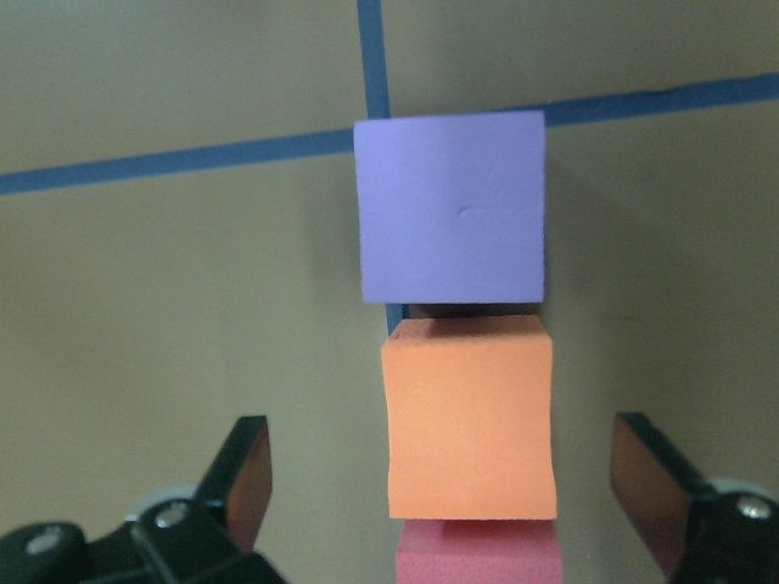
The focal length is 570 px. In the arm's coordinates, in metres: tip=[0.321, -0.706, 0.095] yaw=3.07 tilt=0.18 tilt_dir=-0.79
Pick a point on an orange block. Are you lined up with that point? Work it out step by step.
Orange block: pixel (466, 380)
Where the gripper would land: (448, 396)
Error right in the image ~ 0.006 m
Error up in the image ~ 0.005 m
Image right, in the arm's axes = (cos(yaw), sin(yaw)) = (cos(3.07), sin(3.07)) = (-0.997, 0.072)
Image up, in the arm's axes = (-sin(yaw), cos(yaw)) = (-0.072, -0.997)
Move = error right * image right + error up * image up = 0.006 * (-0.997, 0.072) + 0.005 * (-0.072, -0.997) = (-0.006, -0.005) m
New position = tip + move = (0.321, -0.706) + (-0.006, -0.005) = (0.315, -0.711) m
Length of the move = sqrt((-0.006)**2 + (-0.005)**2) = 0.008 m
Lined up (within 0.02 m)? 0.008 < 0.02, so yes
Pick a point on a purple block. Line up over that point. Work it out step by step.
Purple block: pixel (450, 185)
Where the gripper would land: (448, 396)
Error right in the image ~ 0.002 m
Error up in the image ~ 0.069 m
Image right, in the arm's axes = (cos(yaw), sin(yaw)) = (cos(3.07), sin(3.07)) = (-0.997, 0.072)
Image up, in the arm's axes = (-sin(yaw), cos(yaw)) = (-0.072, -0.997)
Move = error right * image right + error up * image up = 0.002 * (-0.997, 0.072) + 0.069 * (-0.072, -0.997) = (-0.007, -0.069) m
New position = tip + move = (0.321, -0.706) + (-0.007, -0.069) = (0.314, -0.775) m
Length of the move = sqrt((-0.007)**2 + (-0.069)**2) = 0.069 m
Already lined up (within 0.02 m)? 0.069 >= 0.02, so no
